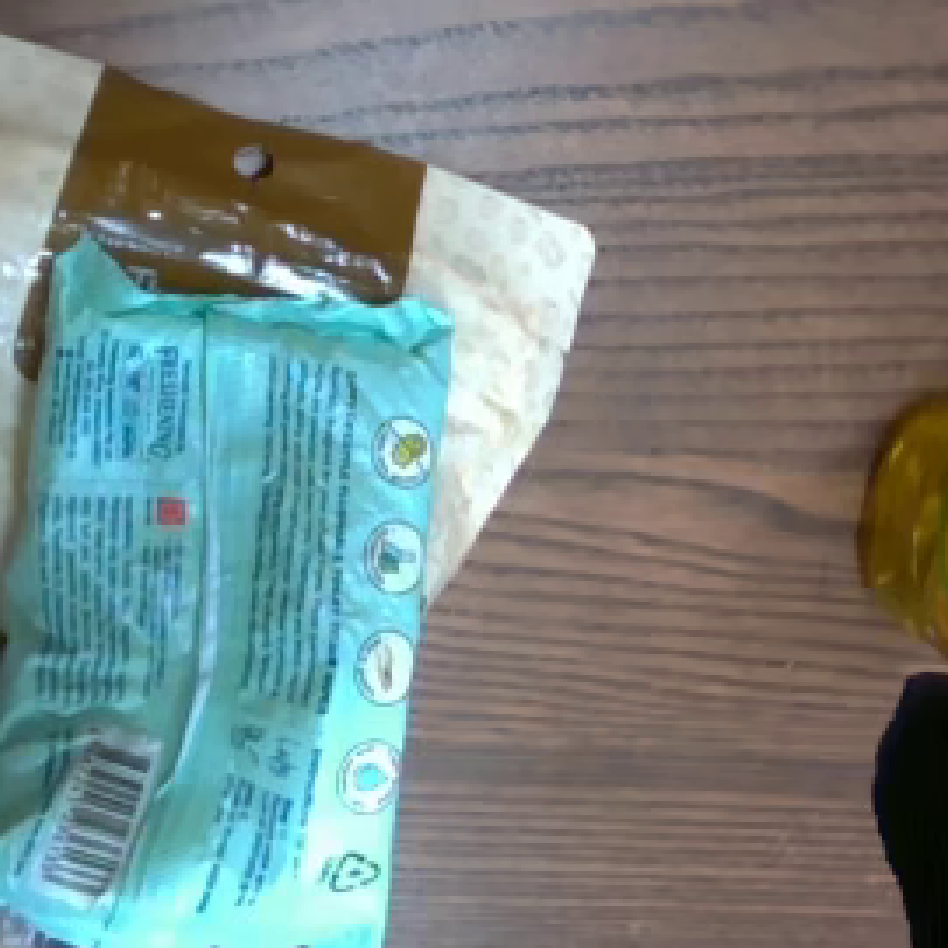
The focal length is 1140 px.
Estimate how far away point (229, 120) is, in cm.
23.1
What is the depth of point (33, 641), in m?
0.20
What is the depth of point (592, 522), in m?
0.26
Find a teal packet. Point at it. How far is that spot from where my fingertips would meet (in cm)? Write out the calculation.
Where the fingertips would meet: pixel (306, 727), depth: about 9.5 cm
Teal packet: pixel (180, 827), depth: about 19.7 cm
Forward = object depth - fingertip depth = 19.7 - 9.5 = 10.2 cm
Right of the fingertips: about -2.3 cm
Down from the fingertips: about 5.3 cm
Distance = sqrt(forward^2 + right^2 + down^2) = sqrt(10.2^2 + (-2.3)^2 + 5.3^2) = 11.7 cm
